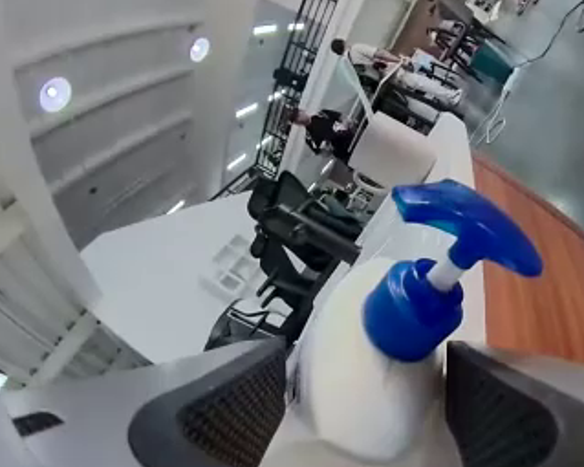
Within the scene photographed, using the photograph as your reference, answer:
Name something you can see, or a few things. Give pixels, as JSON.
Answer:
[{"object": "blue pump", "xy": [460, 237]}]

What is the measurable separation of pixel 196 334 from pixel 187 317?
260mm

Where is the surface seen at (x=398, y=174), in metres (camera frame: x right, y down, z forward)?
(0.127, -0.070, 0.310)

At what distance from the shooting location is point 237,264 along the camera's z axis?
4.322 meters

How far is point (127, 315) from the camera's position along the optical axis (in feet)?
10.159

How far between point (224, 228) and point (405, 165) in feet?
14.988

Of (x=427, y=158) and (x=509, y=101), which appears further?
(x=509, y=101)

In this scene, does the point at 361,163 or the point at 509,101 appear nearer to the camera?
the point at 361,163

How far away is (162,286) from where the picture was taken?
3.645 m

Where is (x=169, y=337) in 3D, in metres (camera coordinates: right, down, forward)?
(-1.441, 1.203, 3.134)

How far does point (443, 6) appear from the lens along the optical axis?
161.8cm

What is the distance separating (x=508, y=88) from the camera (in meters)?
1.337

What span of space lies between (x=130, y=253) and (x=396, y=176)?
4.271m

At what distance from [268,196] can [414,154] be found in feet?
5.329

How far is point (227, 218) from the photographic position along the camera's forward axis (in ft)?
15.878

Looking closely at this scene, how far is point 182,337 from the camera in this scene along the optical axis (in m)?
3.214

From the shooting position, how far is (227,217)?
15.926 ft
